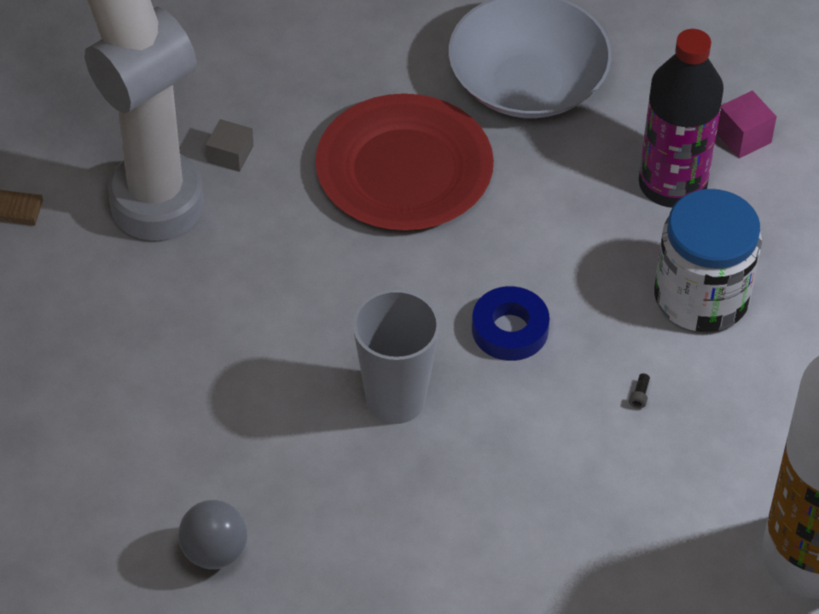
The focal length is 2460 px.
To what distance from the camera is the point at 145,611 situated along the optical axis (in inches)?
78.95

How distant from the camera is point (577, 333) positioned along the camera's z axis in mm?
2176

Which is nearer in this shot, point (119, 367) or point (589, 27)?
point (119, 367)

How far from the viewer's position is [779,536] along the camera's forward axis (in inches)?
78.14

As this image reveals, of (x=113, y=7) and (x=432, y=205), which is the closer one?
(x=113, y=7)

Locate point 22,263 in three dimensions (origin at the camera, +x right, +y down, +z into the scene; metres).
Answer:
(-0.348, -0.039, 2.217)

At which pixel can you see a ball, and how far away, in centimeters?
(212,534), 198.8 centimeters

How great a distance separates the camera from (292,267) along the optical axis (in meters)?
2.218

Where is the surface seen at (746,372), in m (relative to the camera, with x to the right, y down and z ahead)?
(0.295, 0.057, 2.153)

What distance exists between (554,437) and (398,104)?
1.281 feet

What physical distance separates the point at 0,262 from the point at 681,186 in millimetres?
619

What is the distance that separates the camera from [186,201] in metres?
2.217

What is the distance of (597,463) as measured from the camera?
2095 mm

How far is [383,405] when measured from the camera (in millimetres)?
2093

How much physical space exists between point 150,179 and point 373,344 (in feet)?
0.859

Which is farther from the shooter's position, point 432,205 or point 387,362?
point 432,205

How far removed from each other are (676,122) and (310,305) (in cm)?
36.3

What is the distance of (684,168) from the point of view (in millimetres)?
2217

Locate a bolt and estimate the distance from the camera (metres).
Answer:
[640, 392], 2.120 metres
